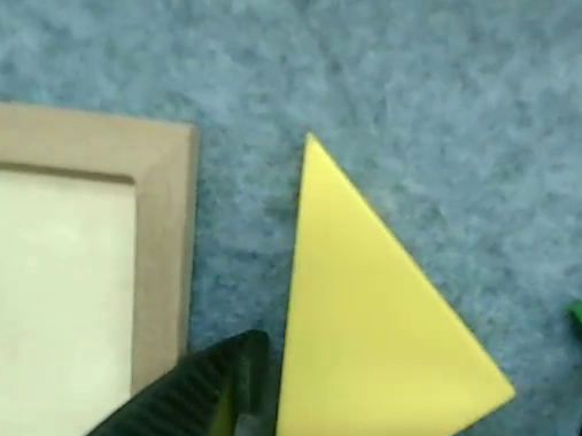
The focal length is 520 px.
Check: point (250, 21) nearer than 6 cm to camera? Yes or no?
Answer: No
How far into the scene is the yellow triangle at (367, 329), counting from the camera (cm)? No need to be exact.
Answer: Around 10 cm.
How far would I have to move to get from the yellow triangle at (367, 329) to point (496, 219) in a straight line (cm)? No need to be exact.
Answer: It comes to 3 cm.
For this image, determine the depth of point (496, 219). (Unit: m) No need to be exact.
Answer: Somewhere near 0.10 m.
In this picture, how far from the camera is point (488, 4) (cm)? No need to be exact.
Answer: Roughly 9 cm from the viewpoint.
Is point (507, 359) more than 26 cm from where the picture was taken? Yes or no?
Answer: No
